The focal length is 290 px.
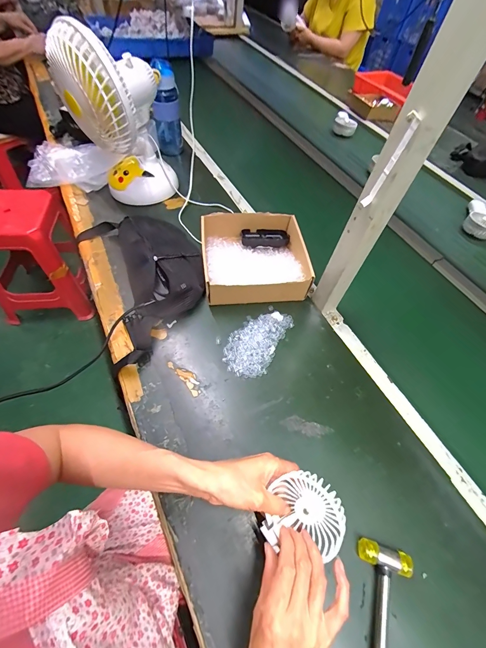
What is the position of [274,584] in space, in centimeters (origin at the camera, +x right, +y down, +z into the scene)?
(3.1, 25.6, 28.6)

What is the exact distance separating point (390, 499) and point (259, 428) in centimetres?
21.1

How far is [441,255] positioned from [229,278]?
585 millimetres

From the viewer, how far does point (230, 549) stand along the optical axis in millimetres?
384

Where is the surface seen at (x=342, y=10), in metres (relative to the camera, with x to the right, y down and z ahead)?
(0.511, -1.616, 1.505)

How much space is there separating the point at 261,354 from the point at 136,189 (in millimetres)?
533

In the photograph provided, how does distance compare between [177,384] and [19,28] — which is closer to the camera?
[177,384]

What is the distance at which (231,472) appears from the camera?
13.21 inches

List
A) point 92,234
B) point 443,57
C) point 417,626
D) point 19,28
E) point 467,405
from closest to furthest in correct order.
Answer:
point 443,57, point 417,626, point 92,234, point 467,405, point 19,28

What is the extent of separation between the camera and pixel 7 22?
1.169 metres

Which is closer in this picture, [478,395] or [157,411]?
[157,411]

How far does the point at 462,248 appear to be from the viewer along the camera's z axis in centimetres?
82.5

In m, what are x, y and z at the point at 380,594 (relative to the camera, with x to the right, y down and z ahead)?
(0.168, 0.329, 0.355)

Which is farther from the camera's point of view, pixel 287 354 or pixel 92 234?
pixel 92 234

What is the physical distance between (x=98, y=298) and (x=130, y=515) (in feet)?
1.287

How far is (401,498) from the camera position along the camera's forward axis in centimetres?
42.3

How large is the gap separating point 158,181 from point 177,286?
36.2 cm

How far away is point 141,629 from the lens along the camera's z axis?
29.0 centimetres

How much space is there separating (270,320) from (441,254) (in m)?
0.532

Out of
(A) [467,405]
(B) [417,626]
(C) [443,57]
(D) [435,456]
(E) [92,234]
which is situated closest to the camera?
(C) [443,57]

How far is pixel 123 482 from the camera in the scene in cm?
34.1

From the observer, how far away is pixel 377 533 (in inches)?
15.59

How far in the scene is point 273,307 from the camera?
1.938ft
